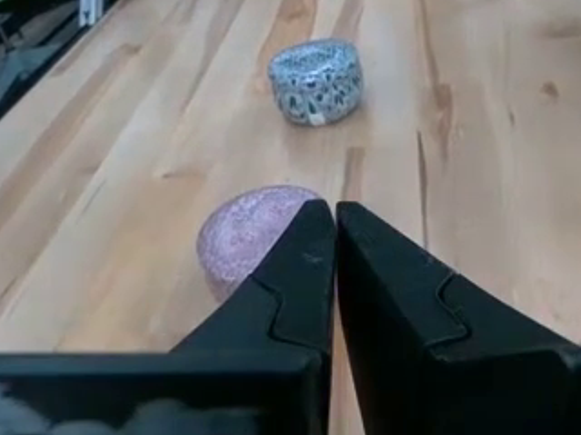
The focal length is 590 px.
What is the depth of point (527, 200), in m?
0.296
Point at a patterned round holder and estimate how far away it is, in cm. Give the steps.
Position in the image: (316, 73)
Opposite edges: (273, 93), (360, 73)
Span in pixels = √((360 − 273)² + (93 − 73)²) = 89 px
True span ≈ 5.7 cm
Distance = focal length × true span ÷ span in pixels = 590 × 5.7 ÷ 89 = 37.8 cm
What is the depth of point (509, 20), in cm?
45.7
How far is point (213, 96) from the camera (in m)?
0.464
